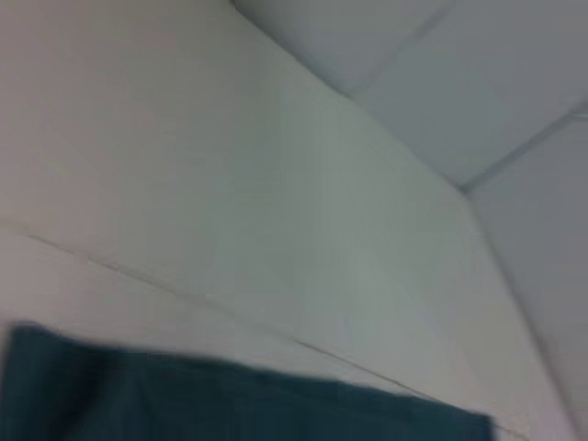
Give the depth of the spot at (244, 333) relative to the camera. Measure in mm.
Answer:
422 mm or so.
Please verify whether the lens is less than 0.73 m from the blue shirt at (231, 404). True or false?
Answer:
True
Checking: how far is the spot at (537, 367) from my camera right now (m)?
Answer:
0.911 m or so.
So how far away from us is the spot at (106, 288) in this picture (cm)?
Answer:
It's about 34.6 cm away.
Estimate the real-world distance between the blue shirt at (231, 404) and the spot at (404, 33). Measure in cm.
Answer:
roughly 70.7 cm
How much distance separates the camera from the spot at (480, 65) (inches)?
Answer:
Depth: 37.6 in.
